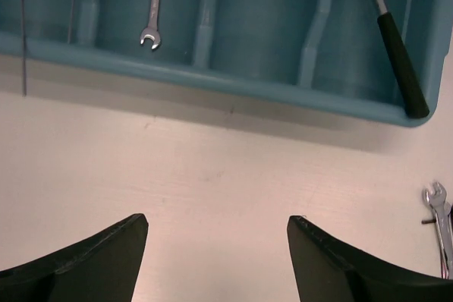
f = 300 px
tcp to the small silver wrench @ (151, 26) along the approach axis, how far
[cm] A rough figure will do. 27
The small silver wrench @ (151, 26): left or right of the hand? left
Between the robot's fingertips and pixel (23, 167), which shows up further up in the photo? pixel (23, 167)
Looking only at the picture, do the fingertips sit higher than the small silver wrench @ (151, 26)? no
